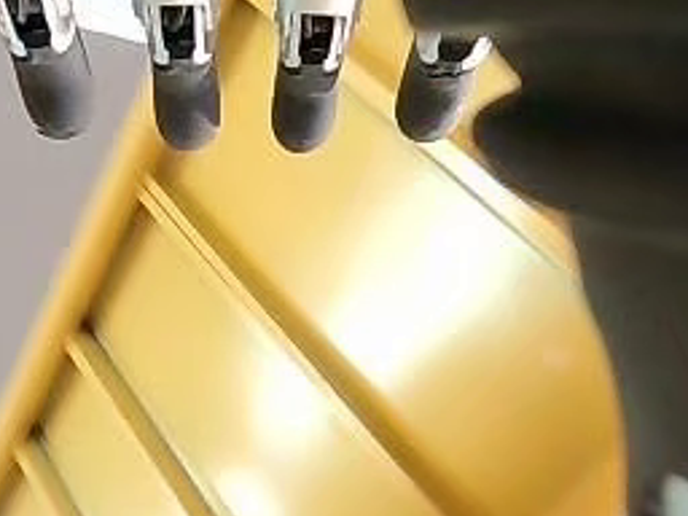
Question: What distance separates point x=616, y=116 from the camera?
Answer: 58 millimeters.

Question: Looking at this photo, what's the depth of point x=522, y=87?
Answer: 66 millimeters.

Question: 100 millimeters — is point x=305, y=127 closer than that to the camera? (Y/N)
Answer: N.

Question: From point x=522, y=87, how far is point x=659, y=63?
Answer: 14 millimeters.

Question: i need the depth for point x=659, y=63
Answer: 54 millimeters.

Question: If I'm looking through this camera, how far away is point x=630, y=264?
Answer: 61 millimeters.

